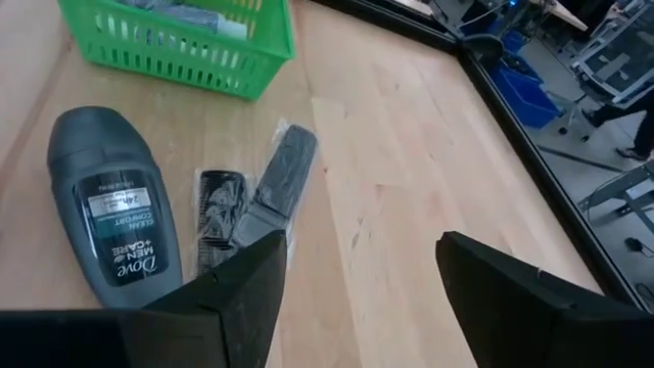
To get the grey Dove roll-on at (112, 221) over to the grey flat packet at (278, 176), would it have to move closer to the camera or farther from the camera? farther
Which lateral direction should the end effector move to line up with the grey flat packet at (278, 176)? left
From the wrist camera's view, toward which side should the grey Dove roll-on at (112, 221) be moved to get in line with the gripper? right
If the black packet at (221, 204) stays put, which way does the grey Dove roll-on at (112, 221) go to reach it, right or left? right
